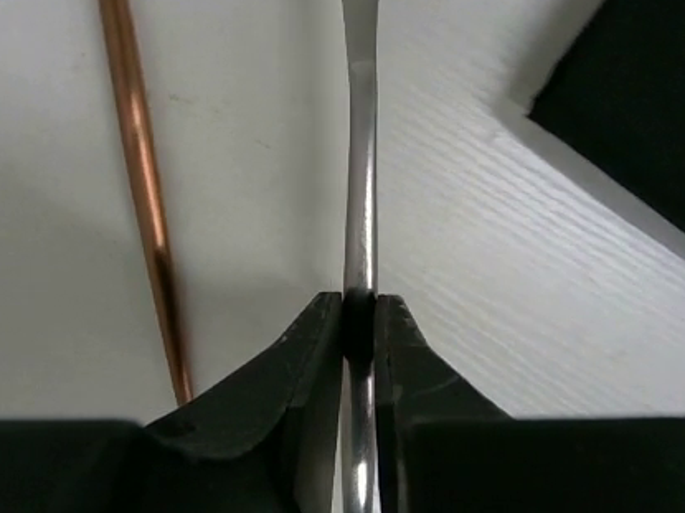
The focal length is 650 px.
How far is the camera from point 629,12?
6.43 inches

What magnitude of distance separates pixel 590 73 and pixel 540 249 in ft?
0.165

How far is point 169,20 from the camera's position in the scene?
16.7 centimetres

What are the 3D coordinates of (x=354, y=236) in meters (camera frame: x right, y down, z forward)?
(0.003, -0.005, 0.152)

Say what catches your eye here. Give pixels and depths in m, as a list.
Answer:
- thin silver utensil (357,28): 0.157 m

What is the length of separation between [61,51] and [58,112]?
15 millimetres

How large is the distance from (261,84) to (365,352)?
0.249 feet

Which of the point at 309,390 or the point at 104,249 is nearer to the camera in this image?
the point at 309,390

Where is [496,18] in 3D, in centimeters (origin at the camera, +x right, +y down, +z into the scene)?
(4.2, -6.5, 17.2)

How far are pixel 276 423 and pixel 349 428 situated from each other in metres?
0.077

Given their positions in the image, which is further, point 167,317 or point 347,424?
point 167,317

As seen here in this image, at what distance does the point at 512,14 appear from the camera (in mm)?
172

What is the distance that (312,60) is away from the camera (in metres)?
0.171

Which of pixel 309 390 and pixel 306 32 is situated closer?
pixel 309 390

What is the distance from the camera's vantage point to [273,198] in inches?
6.85

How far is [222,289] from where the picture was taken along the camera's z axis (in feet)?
0.577

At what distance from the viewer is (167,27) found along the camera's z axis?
0.167m

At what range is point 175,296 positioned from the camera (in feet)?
0.573
